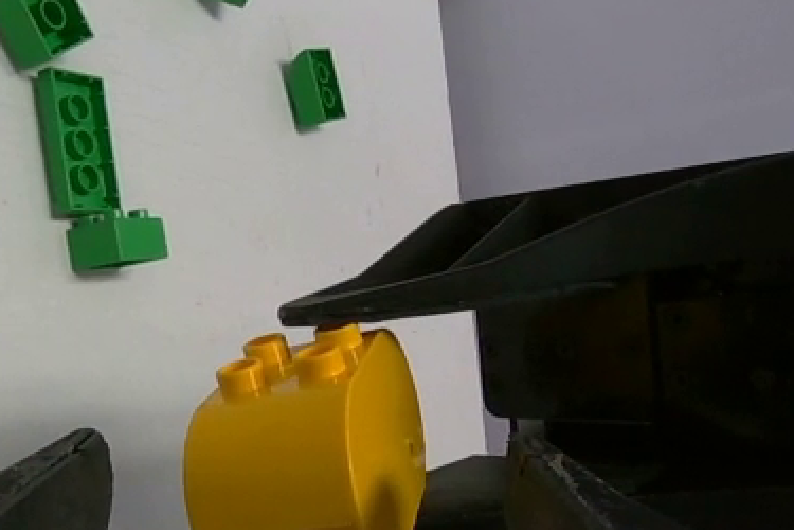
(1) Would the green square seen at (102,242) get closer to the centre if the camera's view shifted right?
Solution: No
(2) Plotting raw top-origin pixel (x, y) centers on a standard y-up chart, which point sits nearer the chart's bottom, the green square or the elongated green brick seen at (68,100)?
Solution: The elongated green brick
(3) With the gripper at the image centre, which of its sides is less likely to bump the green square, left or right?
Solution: Right
